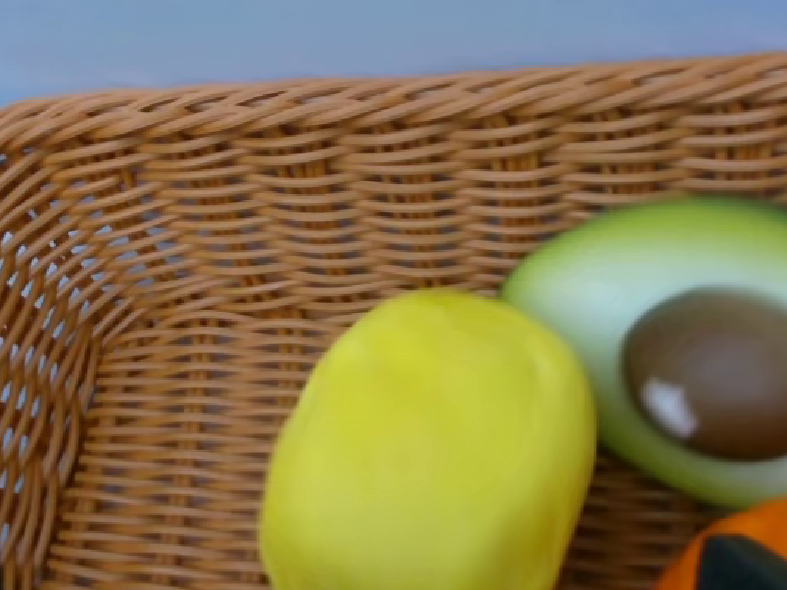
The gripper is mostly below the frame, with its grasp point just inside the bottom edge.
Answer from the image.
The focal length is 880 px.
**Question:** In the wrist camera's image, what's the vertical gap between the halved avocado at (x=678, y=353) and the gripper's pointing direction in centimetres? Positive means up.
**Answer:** +1.1

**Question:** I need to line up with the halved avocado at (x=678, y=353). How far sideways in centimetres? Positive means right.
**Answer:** +6.3

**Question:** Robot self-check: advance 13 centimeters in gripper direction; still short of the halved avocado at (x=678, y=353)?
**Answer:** no

